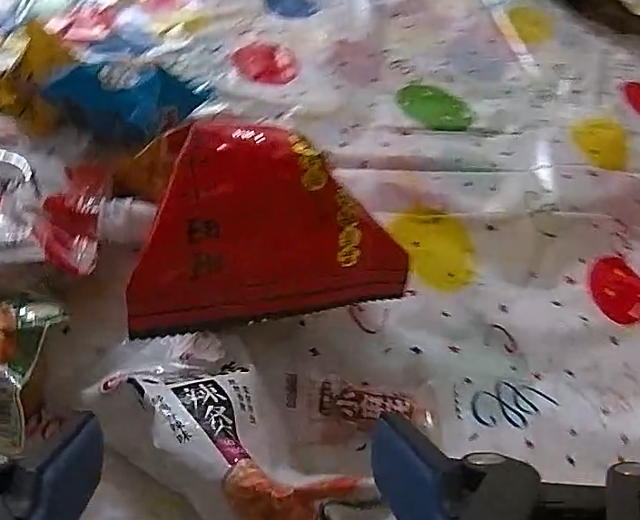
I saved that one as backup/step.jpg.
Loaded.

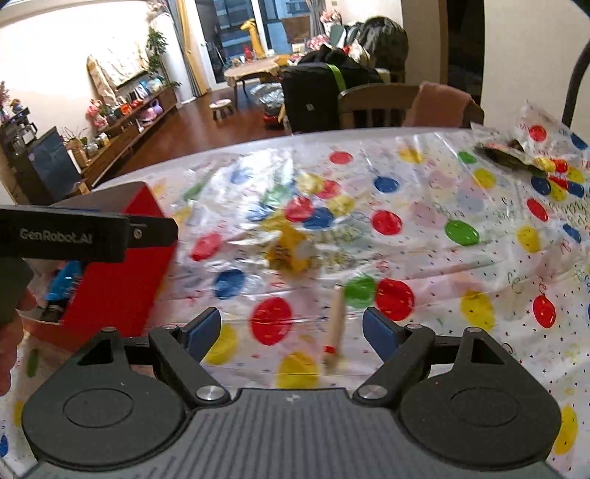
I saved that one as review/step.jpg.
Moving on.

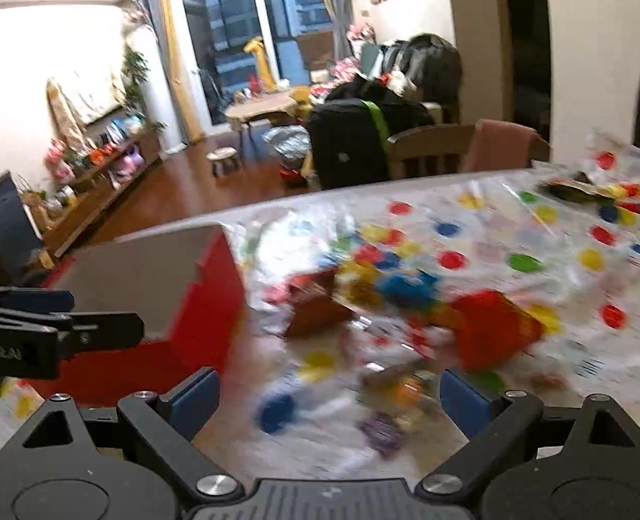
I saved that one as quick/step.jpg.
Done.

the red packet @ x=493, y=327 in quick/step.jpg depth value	13 inches
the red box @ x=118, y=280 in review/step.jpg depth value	10 inches
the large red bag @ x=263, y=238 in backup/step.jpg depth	9 inches
